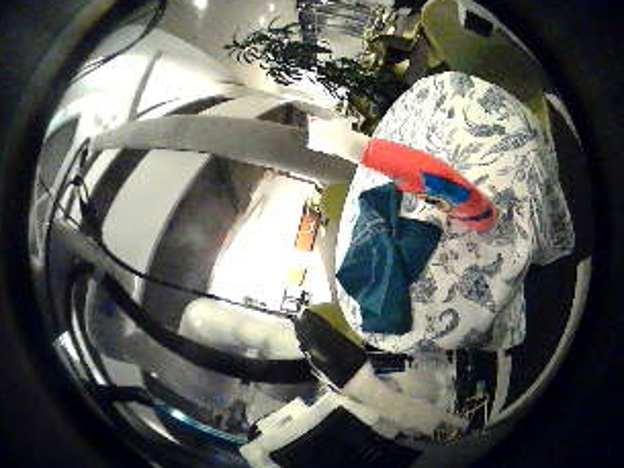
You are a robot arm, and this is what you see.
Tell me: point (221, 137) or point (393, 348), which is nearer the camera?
Point (393, 348)
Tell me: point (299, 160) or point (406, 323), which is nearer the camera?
Point (406, 323)
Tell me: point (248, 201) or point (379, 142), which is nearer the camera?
Point (379, 142)
